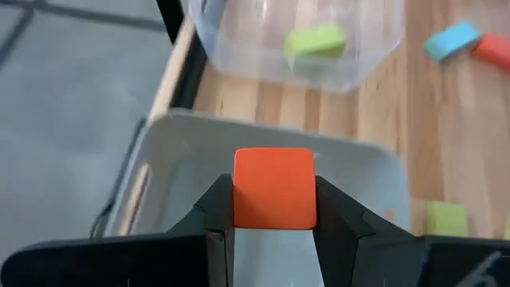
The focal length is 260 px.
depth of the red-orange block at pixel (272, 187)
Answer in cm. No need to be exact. ~9 centimetres
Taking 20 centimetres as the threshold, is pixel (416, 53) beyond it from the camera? yep
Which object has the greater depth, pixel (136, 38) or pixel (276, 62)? pixel (136, 38)
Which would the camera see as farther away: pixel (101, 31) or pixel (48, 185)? pixel (101, 31)
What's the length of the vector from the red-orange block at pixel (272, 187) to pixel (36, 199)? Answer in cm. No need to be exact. ~135 centimetres
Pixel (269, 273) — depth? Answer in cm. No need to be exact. ~23 centimetres
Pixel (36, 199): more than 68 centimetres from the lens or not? yep
